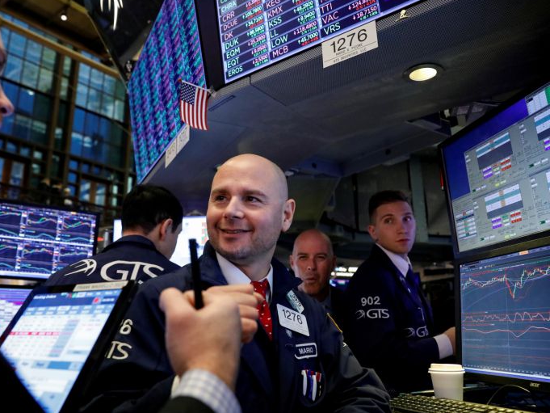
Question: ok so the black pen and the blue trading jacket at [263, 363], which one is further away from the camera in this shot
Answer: blue trading jacket

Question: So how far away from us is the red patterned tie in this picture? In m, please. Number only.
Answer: 1.4

